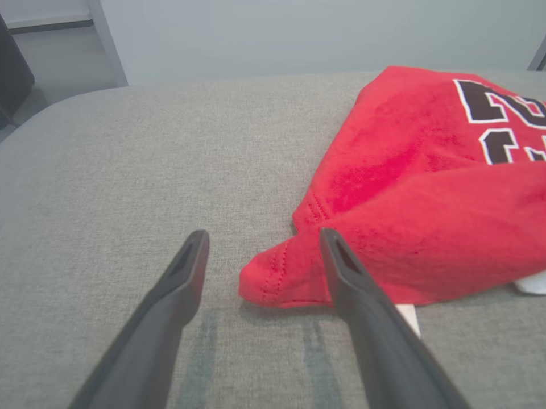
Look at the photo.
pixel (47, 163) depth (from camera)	9.1 in
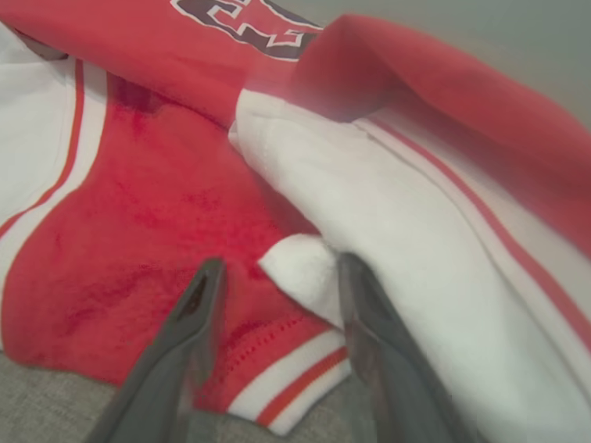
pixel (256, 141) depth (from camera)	4.8 in
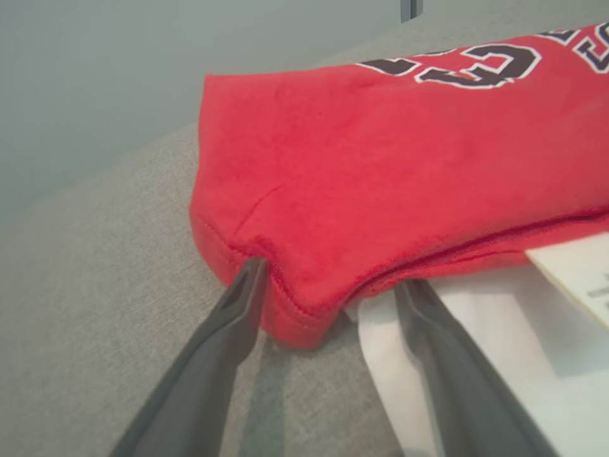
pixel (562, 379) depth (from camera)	3.2 in
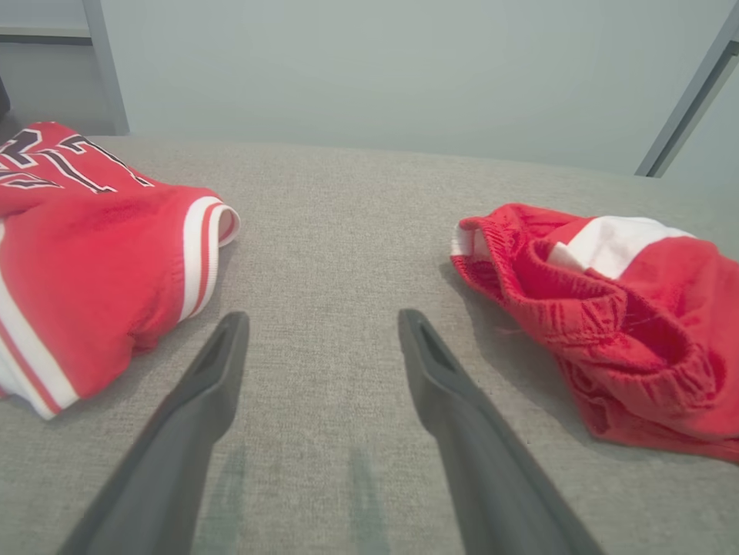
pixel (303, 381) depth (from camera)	6.6 in
